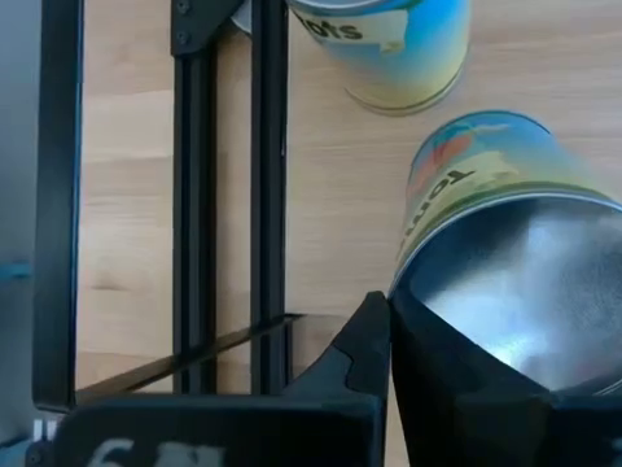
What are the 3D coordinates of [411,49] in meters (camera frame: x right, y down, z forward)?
(0.034, -0.062, 0.140)

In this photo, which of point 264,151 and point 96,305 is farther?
point 96,305

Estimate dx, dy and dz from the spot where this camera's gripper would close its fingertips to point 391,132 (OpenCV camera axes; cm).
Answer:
(2.2, -7.0, 10.0)

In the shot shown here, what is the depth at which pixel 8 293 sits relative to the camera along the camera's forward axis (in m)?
1.505

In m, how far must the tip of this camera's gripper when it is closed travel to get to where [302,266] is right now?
0.117

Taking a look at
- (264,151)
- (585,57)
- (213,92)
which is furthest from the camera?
(213,92)

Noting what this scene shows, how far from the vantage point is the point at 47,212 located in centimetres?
10.0

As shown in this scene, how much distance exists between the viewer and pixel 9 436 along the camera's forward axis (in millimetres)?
1484

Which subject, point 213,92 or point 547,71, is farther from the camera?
point 213,92

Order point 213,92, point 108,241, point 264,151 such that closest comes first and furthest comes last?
point 264,151, point 213,92, point 108,241

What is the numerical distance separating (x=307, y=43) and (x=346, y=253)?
113 mm

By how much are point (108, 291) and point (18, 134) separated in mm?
1568

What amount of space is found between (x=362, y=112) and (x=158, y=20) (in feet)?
0.608

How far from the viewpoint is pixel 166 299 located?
0.302m

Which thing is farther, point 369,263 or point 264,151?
point 264,151

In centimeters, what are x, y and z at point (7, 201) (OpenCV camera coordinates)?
(-107.0, -11.2, 156.6)

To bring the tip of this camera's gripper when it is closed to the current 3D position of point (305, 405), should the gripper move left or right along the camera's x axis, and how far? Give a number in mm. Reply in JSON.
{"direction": "left", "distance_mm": 20}

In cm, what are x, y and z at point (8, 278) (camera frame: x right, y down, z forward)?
(-101.7, 15.1, 149.1)

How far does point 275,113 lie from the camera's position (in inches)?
10.14

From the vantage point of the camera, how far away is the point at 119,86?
0.318 meters

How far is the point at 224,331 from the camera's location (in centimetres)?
28.5

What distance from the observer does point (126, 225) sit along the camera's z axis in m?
0.314

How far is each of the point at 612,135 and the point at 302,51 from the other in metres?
0.156

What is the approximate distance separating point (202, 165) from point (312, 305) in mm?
123

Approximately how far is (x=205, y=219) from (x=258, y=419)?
25.4 centimetres

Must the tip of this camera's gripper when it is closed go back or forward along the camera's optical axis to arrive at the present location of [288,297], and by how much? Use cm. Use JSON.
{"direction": "forward", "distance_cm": 11.7}

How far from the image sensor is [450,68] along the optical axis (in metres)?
0.174
